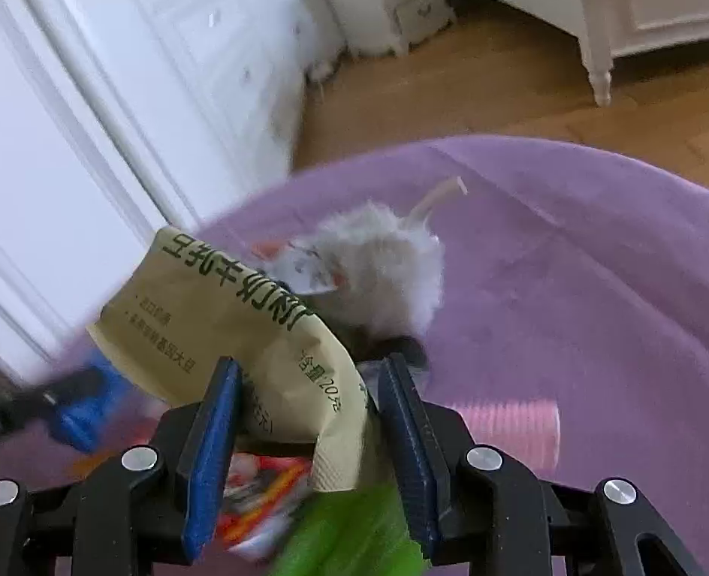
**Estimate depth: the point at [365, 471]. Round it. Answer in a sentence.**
I'd estimate 4 inches.

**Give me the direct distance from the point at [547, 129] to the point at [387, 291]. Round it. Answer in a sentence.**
I get 55 inches.

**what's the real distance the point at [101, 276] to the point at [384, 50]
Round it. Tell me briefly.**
Roughly 92 inches in a straight line.

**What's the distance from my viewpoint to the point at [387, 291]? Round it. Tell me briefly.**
Estimated at 9 inches.

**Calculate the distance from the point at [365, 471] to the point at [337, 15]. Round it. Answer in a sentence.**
It comes to 112 inches.

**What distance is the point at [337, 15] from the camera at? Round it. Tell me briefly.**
Roughly 95 inches from the viewpoint.

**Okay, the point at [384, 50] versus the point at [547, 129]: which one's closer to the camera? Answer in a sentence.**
The point at [547, 129] sits closer.

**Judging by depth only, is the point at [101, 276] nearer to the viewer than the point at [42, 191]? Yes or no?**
No.

